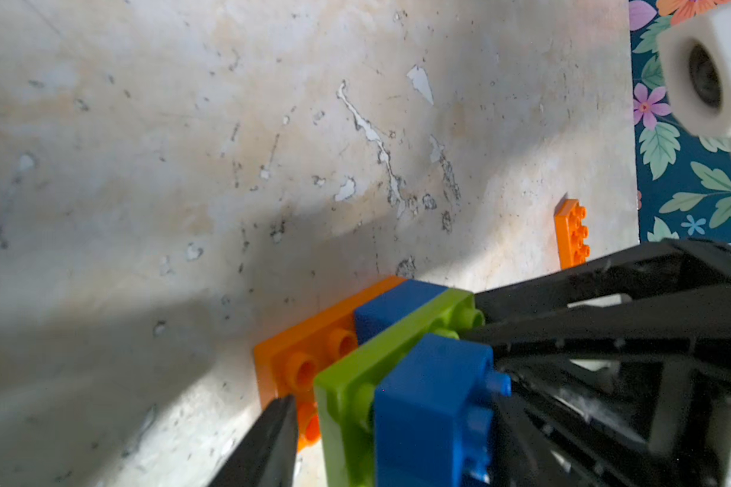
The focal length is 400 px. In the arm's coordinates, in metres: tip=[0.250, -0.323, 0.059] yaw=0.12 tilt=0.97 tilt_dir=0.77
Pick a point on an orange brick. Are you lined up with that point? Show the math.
Orange brick: pixel (305, 356)
Spot straight below the gripper: (396, 415)
Gap right in the picture ≈ -0.003 m
Gap up in the picture ≈ 0.007 m
Picture right, in the arm's axes = (cos(yaw), sin(yaw)) = (cos(0.12), sin(0.12)) = (0.993, 0.120)
Picture up, in the arm's axes = (-sin(yaw), cos(yaw)) = (-0.120, 0.993)
Move = gap right * picture right + gap up * picture up = -0.003 * (0.993, 0.120) + 0.007 * (-0.120, 0.993) = (-0.004, 0.007) m
Target = tip + move = (0.250, -0.323) + (-0.004, 0.007) = (0.246, -0.316) m
Distance to move = sqrt((-0.004)^2 + 0.007^2) = 0.008 m
Lined up (within 0.02 m)? 0.008 < 0.02, so yes
